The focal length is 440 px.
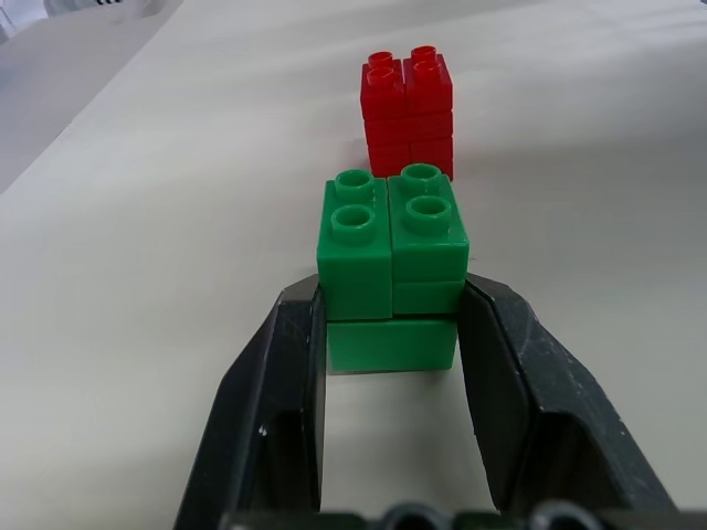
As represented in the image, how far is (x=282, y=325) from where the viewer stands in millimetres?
78

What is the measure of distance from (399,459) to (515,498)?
0.024 metres

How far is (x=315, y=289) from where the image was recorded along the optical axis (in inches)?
3.60

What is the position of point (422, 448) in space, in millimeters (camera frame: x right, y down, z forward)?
(14, 37, 88)

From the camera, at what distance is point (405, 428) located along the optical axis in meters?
0.091

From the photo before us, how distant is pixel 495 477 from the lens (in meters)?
0.076

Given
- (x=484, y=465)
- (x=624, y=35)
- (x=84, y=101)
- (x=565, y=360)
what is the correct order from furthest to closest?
(x=84, y=101) > (x=624, y=35) > (x=484, y=465) > (x=565, y=360)

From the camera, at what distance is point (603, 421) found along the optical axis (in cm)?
6.1

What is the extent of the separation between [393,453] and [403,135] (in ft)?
0.353

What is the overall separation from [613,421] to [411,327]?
0.048 metres

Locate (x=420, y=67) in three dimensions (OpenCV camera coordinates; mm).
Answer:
(23, -67, 146)

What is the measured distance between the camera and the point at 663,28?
8.91 inches

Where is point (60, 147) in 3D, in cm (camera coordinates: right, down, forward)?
(-17.1, -7.0, 24.9)

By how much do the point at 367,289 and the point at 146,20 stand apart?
48.8 centimetres

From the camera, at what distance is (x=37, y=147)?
0.248 m

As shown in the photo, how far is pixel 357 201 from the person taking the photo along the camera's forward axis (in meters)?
0.104

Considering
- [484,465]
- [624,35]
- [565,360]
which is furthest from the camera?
[624,35]

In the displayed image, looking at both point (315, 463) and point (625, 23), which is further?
point (625, 23)

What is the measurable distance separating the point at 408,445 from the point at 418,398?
0.034 ft

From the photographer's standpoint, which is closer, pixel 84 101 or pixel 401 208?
pixel 401 208

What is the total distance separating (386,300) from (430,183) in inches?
1.16

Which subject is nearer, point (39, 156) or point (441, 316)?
point (441, 316)

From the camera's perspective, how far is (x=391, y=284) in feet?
0.310
